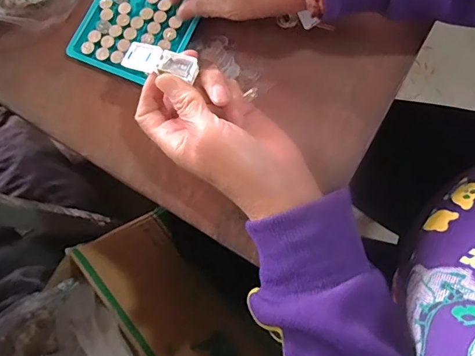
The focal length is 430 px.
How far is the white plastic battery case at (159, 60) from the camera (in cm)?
30.0
